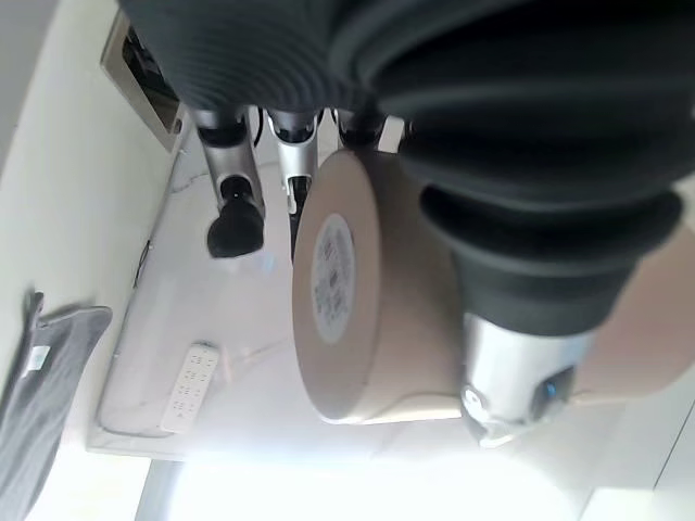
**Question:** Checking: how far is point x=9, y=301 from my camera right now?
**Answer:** roughly 25 cm

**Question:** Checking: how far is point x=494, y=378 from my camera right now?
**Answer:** roughly 7 cm

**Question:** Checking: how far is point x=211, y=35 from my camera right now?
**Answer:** roughly 6 cm

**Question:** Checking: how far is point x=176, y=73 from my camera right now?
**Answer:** roughly 8 cm

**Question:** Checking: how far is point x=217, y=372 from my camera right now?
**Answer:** roughly 83 cm

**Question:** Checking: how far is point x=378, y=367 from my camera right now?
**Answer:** roughly 8 cm

